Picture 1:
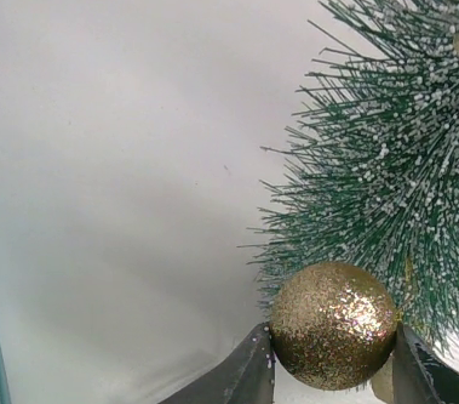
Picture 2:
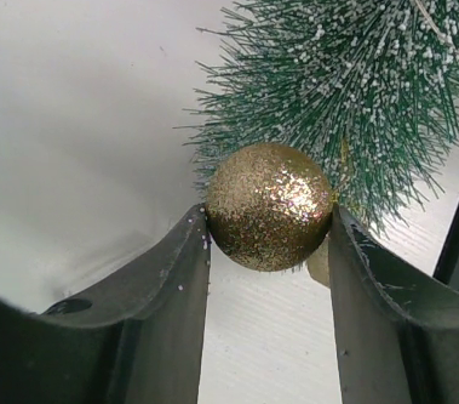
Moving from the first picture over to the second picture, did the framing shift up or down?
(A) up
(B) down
B
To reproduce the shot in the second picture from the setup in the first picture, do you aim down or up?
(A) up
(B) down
B
